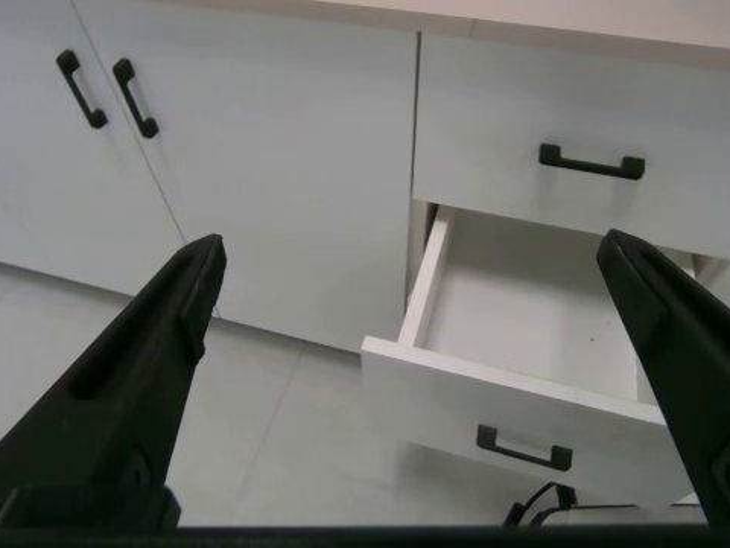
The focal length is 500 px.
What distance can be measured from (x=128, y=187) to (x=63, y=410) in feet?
2.588

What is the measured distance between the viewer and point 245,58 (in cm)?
54.5

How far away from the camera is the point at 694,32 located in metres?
0.401

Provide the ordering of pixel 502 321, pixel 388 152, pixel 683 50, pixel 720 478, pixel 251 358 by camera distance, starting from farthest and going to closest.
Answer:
pixel 251 358 → pixel 502 321 → pixel 388 152 → pixel 683 50 → pixel 720 478

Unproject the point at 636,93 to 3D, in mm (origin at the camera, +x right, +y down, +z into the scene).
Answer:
(249, -165, 448)

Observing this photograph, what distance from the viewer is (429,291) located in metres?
0.601

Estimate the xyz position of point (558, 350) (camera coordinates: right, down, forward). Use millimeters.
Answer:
(271, 107, 682)

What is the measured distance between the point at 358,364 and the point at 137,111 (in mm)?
637

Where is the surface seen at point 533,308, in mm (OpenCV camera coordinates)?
(249, 51, 726)

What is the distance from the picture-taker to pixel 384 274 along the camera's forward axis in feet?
2.486

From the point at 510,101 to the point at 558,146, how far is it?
2.83 inches

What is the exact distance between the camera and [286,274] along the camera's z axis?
2.735 feet

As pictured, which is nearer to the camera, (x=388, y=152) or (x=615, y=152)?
(x=615, y=152)

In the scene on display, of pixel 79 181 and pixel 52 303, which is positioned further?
pixel 52 303

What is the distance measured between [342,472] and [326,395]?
6.21 inches

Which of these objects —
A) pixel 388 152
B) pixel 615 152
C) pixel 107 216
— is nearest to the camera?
pixel 615 152

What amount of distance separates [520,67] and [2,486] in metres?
0.493

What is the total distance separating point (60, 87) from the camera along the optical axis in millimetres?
665

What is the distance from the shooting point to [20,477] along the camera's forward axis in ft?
0.220

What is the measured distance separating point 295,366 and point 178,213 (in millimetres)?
417

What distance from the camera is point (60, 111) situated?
2.298 ft

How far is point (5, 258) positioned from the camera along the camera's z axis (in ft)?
3.620

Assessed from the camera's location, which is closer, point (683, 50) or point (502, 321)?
point (683, 50)
